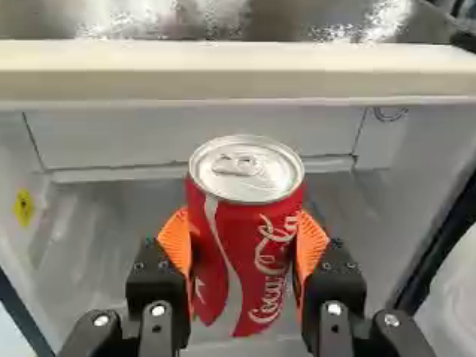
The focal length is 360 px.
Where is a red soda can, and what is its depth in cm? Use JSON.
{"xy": [245, 182], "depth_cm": 16.5}
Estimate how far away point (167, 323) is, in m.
0.122
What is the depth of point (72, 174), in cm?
37.7
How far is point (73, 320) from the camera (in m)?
0.452
